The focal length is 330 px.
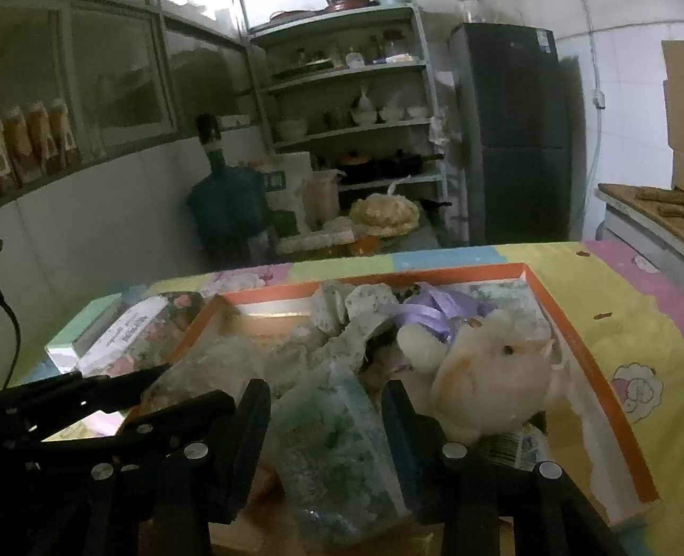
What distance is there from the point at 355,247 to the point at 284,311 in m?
0.70

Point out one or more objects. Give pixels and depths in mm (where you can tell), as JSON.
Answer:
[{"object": "pale green printed pouch", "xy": [341, 450], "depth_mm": 116}, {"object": "shelf rack", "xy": [352, 99], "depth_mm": 1890}, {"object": "water jug", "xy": [227, 200]}, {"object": "white plush rabbit", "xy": [490, 381], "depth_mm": 116}, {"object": "pastel cartoon tablecloth", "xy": [654, 365]}]

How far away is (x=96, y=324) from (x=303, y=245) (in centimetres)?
80.1

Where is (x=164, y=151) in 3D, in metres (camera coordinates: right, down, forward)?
(-0.562, -0.418, 0.888)

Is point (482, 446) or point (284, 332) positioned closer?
point (482, 446)

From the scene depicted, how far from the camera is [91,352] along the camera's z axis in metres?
0.21

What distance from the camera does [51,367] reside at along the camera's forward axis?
30.4cm

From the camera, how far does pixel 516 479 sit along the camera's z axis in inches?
2.53

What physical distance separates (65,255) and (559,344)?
809mm

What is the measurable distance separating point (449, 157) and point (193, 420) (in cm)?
206.9

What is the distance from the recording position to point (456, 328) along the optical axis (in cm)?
14.8

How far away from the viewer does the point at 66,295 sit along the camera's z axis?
0.50m

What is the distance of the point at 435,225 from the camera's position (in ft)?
6.47

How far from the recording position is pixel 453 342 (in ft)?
0.46

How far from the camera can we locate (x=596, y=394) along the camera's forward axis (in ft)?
0.46

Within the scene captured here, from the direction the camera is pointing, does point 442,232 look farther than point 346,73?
Yes

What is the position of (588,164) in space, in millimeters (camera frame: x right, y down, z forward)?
(1498, -718, 1488)

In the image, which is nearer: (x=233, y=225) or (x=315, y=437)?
(x=315, y=437)
